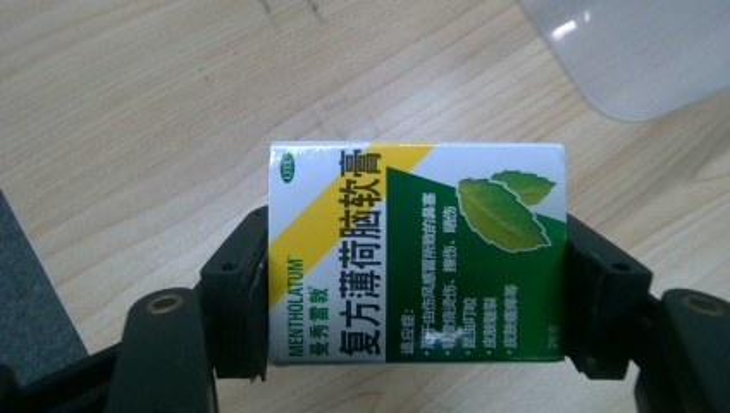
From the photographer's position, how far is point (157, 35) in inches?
6.98

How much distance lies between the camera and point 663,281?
16.9cm

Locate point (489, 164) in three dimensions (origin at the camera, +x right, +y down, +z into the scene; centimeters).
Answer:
(2.6, -0.9, 7.7)

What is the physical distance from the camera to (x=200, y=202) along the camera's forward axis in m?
0.168

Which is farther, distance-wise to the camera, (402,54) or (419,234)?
(402,54)

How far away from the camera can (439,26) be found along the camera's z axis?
0.597 feet

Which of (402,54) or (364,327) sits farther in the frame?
(402,54)

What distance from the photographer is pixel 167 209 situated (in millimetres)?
167

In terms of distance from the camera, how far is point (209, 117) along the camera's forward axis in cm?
17.3

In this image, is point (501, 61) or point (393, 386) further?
point (501, 61)

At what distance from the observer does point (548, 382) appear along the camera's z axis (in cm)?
16.2

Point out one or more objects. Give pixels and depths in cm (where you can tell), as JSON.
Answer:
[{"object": "clear plastic storage box", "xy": [637, 52]}, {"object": "Mentholatum ointment box", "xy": [417, 253], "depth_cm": 7.6}]

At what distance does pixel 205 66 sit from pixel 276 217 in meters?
0.132

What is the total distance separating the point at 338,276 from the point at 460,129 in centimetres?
12.2

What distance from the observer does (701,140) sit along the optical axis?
17.9cm

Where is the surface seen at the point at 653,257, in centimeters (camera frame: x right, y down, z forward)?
(13.4, 2.4, 17.1)

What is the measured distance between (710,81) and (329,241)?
0.717 ft

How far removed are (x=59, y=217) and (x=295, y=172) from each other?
0.490 feet
